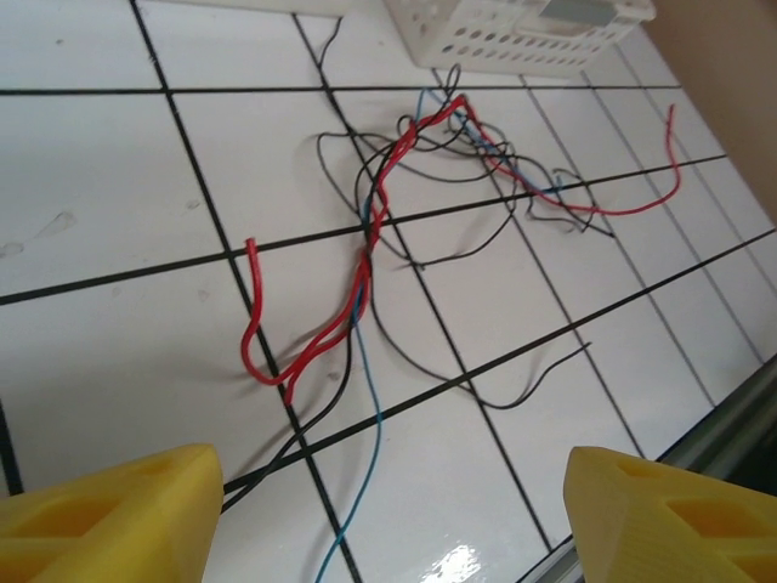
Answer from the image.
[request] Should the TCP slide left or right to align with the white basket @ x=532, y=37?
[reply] right
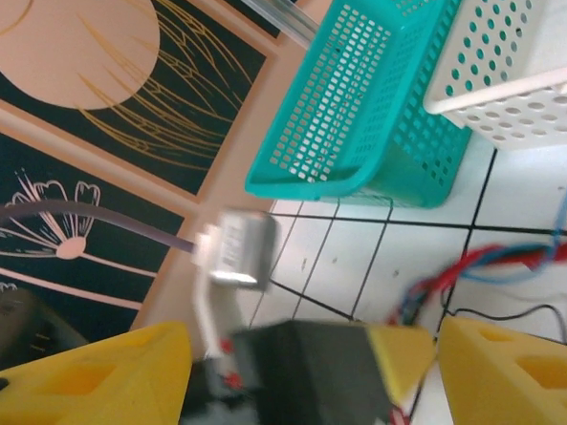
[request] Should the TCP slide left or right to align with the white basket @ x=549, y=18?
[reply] right
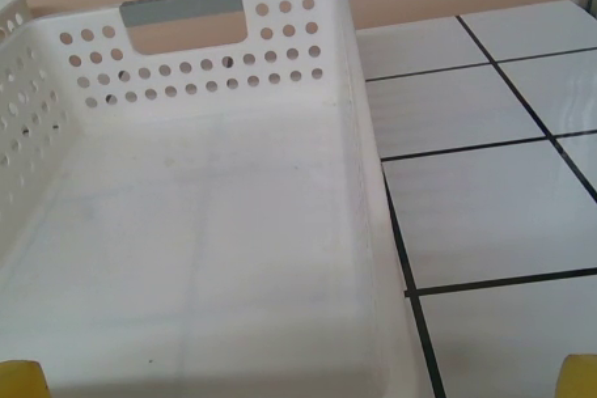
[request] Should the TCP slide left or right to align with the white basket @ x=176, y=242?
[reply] left
